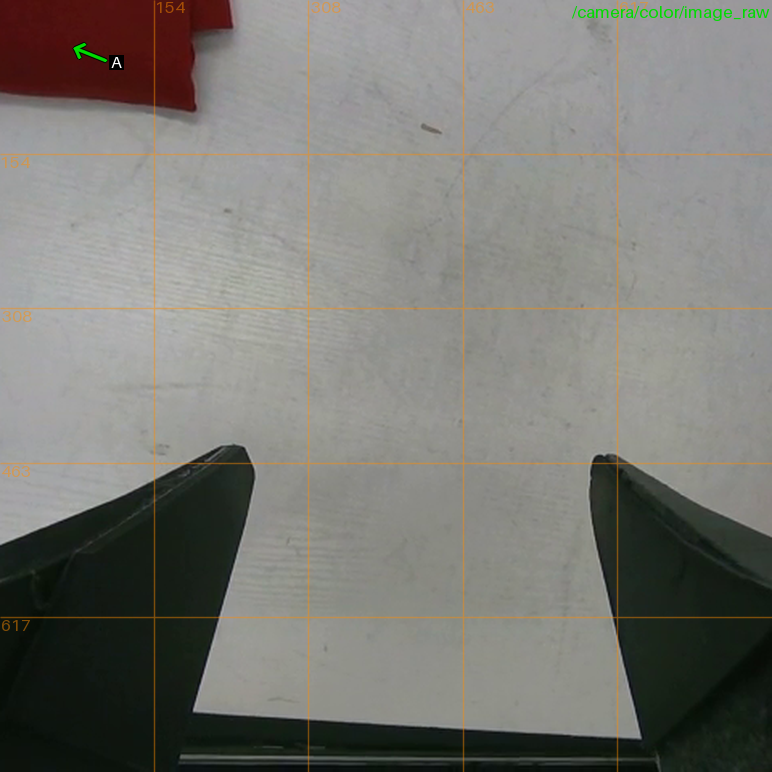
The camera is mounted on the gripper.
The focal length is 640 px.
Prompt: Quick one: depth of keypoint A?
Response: around 29.4 cm

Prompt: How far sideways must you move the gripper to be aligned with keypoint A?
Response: left: 17.0 cm

